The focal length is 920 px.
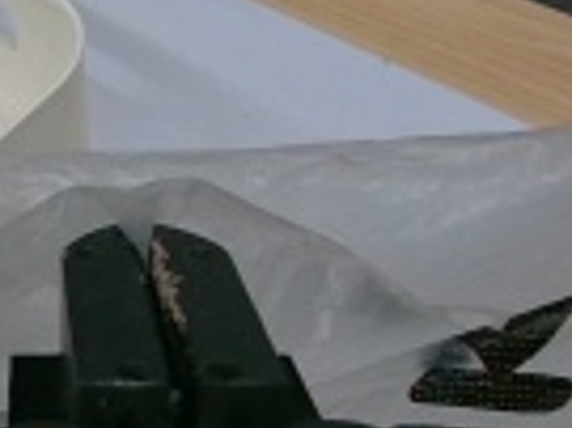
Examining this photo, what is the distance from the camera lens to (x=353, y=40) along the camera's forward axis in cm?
47.7

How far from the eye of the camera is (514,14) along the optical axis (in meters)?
0.492

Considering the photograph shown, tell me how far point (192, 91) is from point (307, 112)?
52 millimetres

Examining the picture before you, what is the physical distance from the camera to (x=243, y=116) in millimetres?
416

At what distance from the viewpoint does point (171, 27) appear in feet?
1.487

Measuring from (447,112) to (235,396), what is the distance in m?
0.358

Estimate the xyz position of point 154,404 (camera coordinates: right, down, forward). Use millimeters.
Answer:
(-11, 16, 77)

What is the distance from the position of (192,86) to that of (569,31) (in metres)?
0.184

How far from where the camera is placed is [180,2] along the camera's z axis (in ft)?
1.527

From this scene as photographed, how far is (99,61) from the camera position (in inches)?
17.16

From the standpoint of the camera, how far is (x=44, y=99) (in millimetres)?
287

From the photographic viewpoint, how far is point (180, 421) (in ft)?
0.261

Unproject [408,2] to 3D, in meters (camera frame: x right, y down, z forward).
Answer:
(0.059, -0.107, 0.497)

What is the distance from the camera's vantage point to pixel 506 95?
45.5 centimetres

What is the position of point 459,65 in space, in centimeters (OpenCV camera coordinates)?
(7.8, -7.0, 46.7)
